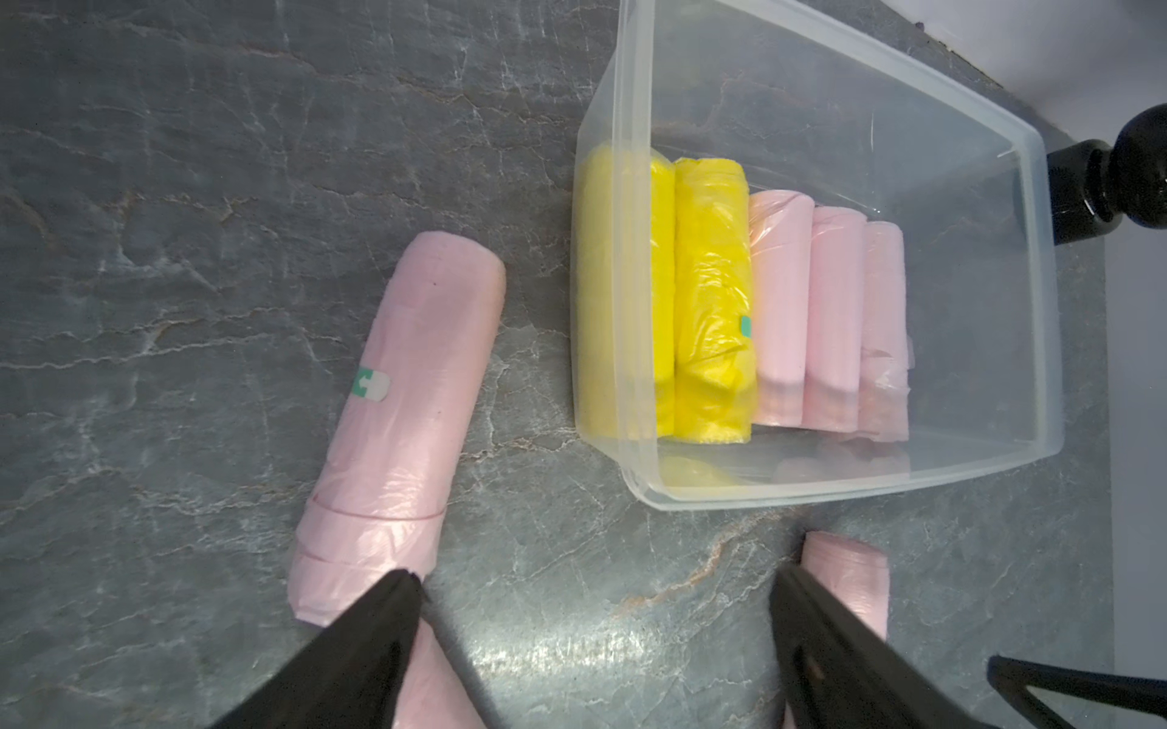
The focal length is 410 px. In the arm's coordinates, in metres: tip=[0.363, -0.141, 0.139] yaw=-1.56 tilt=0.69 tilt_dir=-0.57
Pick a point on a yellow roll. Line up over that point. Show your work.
Yellow roll: at (715, 279)
Where the gripper would land: (485, 487)
Offset right in the picture: about 0.104 m
Offset up in the picture: about 0.098 m
Picture right, in the arm's axes = (cos(yaw), sin(yaw)) = (cos(-1.56), sin(-1.56)) = (0.011, -1.000)
Picture up, in the arm's axes = (-sin(yaw), cos(yaw)) = (1.000, 0.011)
Move = offset right * picture right + offset up * picture up = 0.104 * (0.011, -1.000) + 0.098 * (1.000, 0.011) = (0.099, -0.103) m
Goal = tip + move = (0.363, -0.141) + (0.099, -0.103) = (0.462, -0.244) m
Length of the move = sqrt(0.099^2 + (-0.103)^2) = 0.143 m
Lined up before moving (within 0.02 m)? 0.143 >= 0.02, so no
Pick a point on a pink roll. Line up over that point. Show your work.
Pink roll: at (780, 208)
Where the gripper would land: (485, 487)
Offset right in the picture: about 0.154 m
Offset up in the picture: about 0.142 m
Picture right, in the arm's axes = (cos(yaw), sin(yaw)) = (cos(-1.56), sin(-1.56)) = (0.011, -1.000)
Picture up, in the arm's axes = (-sin(yaw), cos(yaw)) = (1.000, 0.011)
Move = offset right * picture right + offset up * picture up = 0.154 * (0.011, -1.000) + 0.142 * (1.000, 0.011) = (0.144, -0.152) m
Goal = tip + move = (0.363, -0.141) + (0.144, -0.152) = (0.507, -0.293) m
Length of the move = sqrt(0.144^2 + (-0.152)^2) = 0.209 m
Lined up before moving (within 0.02 m)? 0.209 >= 0.02, so no
